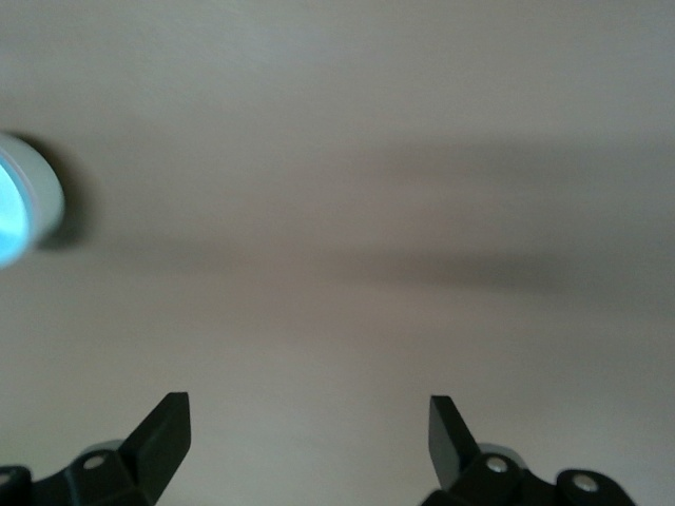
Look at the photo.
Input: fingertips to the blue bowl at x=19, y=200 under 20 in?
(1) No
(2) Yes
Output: (2) Yes
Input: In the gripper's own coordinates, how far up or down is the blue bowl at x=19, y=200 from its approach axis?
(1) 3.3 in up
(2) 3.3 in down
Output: (1) 3.3 in up
